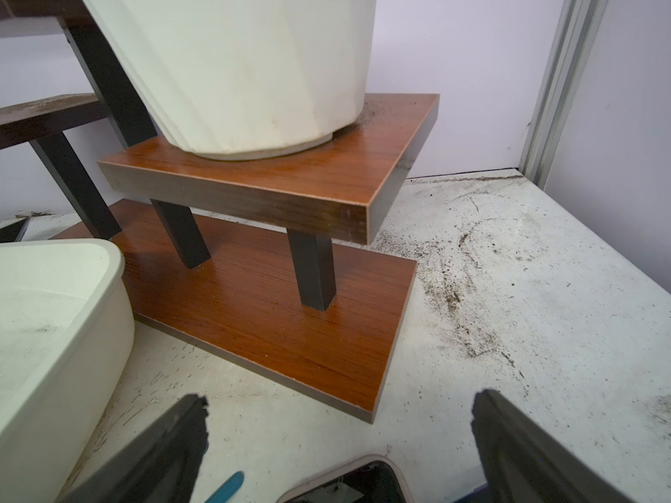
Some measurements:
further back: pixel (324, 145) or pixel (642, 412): pixel (642, 412)
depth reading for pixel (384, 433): 19 cm
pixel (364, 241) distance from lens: 10 cm
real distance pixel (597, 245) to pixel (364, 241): 36 cm
